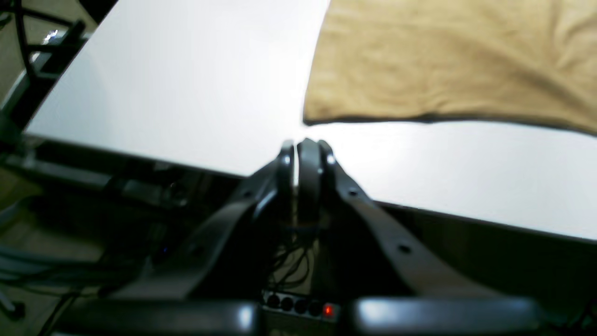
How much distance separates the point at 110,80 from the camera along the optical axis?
0.258 metres

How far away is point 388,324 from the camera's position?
0.122ft

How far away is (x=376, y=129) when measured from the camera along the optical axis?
8.49 inches

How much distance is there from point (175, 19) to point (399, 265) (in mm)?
351

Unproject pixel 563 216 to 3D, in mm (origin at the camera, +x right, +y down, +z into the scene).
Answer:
(190, 34, 182)

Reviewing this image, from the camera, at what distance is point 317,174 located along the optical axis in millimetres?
100

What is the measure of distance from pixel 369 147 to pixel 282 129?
0.246 feet

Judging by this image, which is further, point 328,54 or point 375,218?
point 328,54

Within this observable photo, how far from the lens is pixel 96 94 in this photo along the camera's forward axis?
251mm

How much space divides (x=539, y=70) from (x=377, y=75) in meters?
0.148

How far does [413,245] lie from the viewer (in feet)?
0.217

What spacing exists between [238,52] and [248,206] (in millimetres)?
233

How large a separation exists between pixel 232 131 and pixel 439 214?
0.591 ft

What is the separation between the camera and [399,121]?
0.219 metres

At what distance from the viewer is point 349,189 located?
0.090m

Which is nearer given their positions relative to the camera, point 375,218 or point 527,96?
point 375,218

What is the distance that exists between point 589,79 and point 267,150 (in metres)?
0.299

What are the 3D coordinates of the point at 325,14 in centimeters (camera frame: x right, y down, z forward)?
(2.4, -17.1, 27.7)

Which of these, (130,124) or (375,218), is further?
(130,124)

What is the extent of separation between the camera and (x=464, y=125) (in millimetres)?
213

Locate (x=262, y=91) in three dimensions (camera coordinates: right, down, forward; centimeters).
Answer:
(-3.9, -7.5, 23.9)
